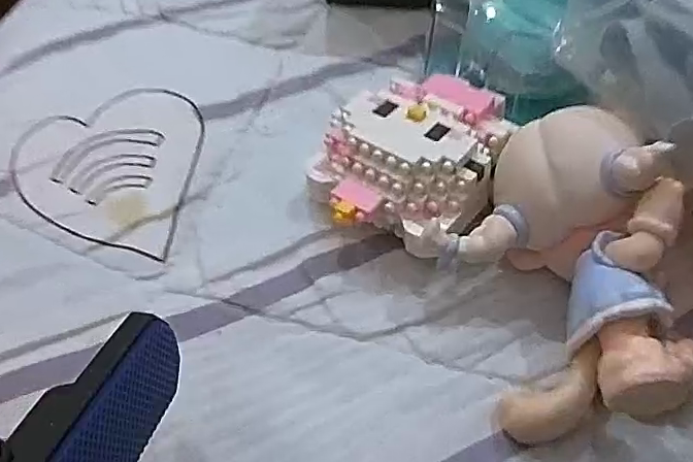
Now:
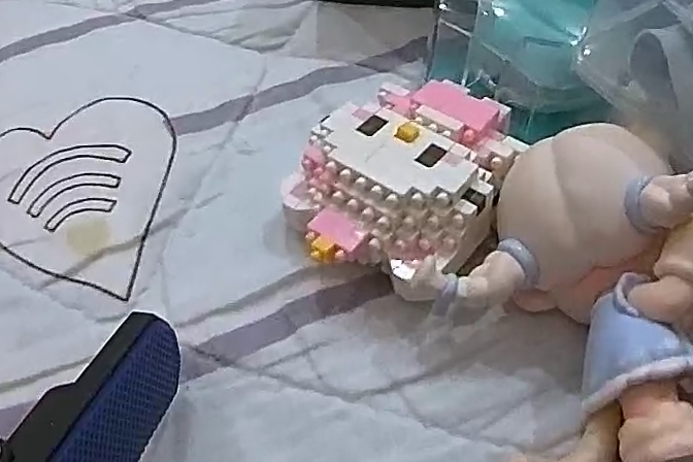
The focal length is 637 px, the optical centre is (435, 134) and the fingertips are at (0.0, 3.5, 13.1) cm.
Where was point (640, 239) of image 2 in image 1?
[616, 202]
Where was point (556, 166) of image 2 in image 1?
[543, 142]
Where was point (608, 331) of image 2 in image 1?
[587, 280]
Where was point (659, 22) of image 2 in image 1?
[626, 14]
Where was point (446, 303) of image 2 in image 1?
[448, 259]
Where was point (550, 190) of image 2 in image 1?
[538, 162]
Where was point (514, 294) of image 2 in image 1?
[507, 252]
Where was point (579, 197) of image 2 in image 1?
[562, 167]
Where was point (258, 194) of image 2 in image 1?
[279, 171]
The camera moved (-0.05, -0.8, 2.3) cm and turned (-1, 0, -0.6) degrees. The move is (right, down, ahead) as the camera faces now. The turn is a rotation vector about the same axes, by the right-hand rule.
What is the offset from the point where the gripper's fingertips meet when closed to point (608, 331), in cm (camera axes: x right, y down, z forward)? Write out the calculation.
Same point in image 1: (587, 280)
Lens distortion: too large to triangulate
Depth by eye ≈ 10.8 cm
Right of the camera ≈ 3.1 cm
Down from the camera ≈ 3.5 cm
From the fingertips = (right, down, depth) - fingertips = (3.1, 3.5, 10.8) - (0.0, 3.5, 13.1) = (3.1, 0.0, -2.3) cm
Between the fingers? maybe
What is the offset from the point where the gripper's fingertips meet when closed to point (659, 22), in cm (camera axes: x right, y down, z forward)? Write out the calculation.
Same point in image 1: (626, 14)
Lens distortion: too large to triangulate
Depth by eye ≈ 12.1 cm
Right of the camera ≈ 4.5 cm
Down from the camera ≈ -2.3 cm
From the fingertips = (right, down, depth) - fingertips = (4.5, -2.3, 12.1) - (0.0, 3.5, 13.1) = (4.5, -5.8, -1.0) cm
Between the fingers? no
